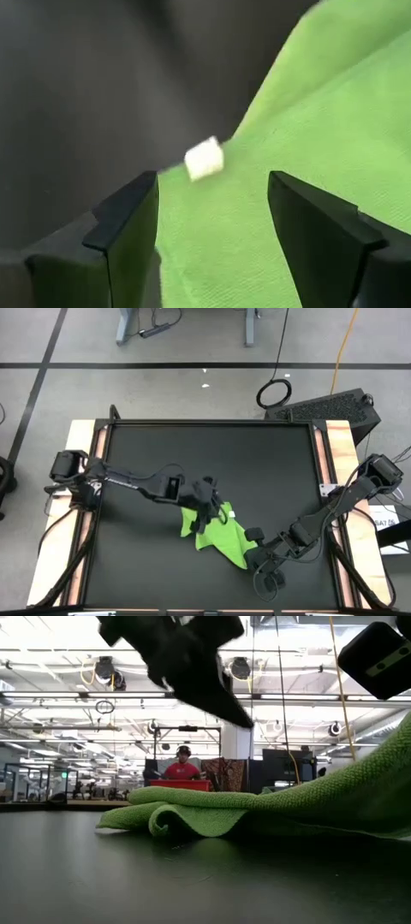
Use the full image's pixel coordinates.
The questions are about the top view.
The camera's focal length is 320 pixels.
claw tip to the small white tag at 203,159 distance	4 in
